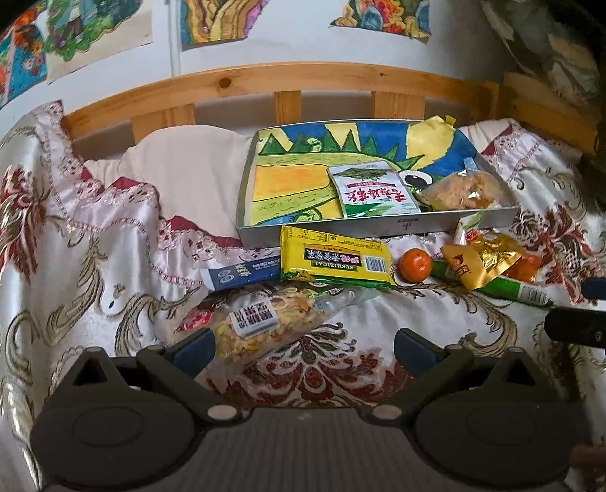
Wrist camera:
Q: How far back from the lens is the spot at pixel x=277, y=90? Roughly is fine. Tell me briefly.
A: 41 cm or so.
Q: How far back from the lens is the spot at pixel x=84, y=192? Roughly is fine. Tell me briefly.
A: 28 cm or so.
Q: How far back from the lens is the spot at pixel x=77, y=192? Roughly is fine. Tell me briefly.
A: 28 cm or so.
